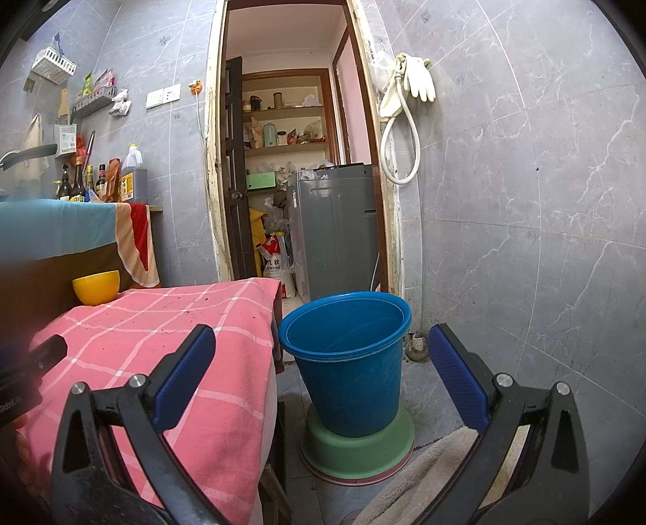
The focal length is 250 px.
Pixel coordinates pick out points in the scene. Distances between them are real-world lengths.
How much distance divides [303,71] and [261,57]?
470 millimetres

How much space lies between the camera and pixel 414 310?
1066 mm

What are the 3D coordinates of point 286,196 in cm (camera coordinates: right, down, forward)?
(-22.0, -41.4, 167.4)

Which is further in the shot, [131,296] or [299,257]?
[299,257]

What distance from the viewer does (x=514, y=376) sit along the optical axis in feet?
1.55

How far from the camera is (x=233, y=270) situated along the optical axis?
1.00 m

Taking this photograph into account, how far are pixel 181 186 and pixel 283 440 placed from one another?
0.97 m

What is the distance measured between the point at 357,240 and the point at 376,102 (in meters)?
0.75

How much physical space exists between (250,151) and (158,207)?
4.781 feet

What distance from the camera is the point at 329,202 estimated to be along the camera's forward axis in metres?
1.31

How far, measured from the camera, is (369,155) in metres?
1.54

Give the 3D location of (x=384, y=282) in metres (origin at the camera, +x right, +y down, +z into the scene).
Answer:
(0.306, 0.122, 1.129)

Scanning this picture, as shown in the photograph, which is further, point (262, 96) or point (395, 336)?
point (262, 96)

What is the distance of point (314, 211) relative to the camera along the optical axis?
130.4cm

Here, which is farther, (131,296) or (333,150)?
(333,150)

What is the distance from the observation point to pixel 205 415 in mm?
171

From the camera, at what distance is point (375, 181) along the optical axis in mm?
1071
